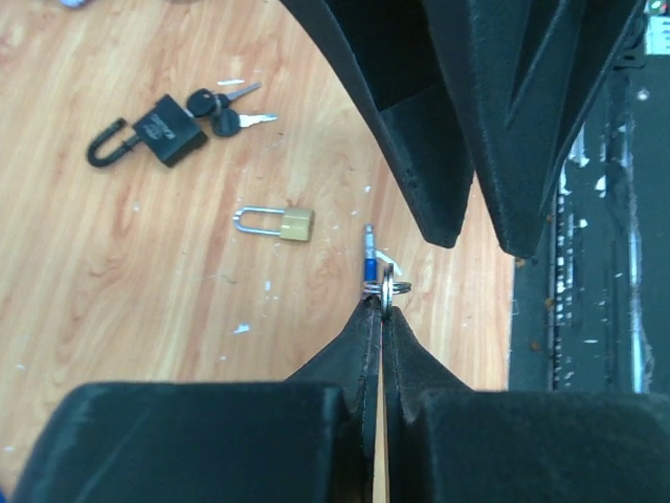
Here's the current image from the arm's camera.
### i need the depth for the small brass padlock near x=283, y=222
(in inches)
I'd estimate 16 in.

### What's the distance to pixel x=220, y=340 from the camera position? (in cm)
It's about 40 cm away.

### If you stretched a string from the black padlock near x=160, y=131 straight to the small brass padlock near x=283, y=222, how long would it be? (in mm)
~146 mm

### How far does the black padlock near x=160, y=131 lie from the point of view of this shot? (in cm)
About 44 cm from the camera.

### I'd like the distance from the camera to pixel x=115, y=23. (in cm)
I'd estimate 52 cm.

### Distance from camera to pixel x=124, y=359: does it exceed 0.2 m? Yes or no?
Yes

